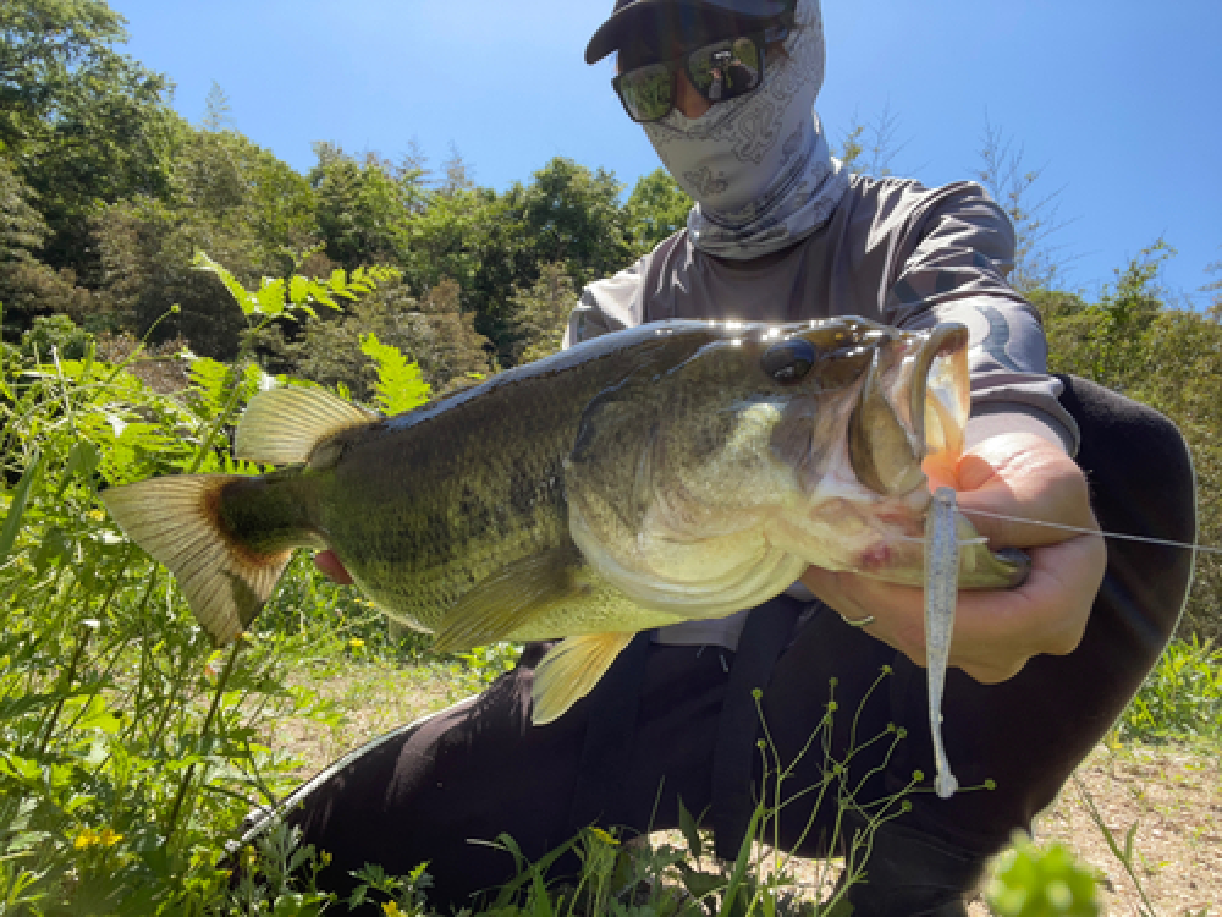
Q1. Guess how far the sunglasses is from the lens.
A1. about 66.5 centimeters

Q2. how big is the white soft plastic worm lure lengthwise
A2. about 10.2 centimeters

Q3. For the largemouth bass, is its width over 10 centimeters?
A3. yes

Q4. The sunglasses — how long is it?
A4. about 14.5 centimeters

Q5. Tell me how far into the scene the white soft plastic worm lure sits, measured from the camera.
A5. about 27.2 centimeters

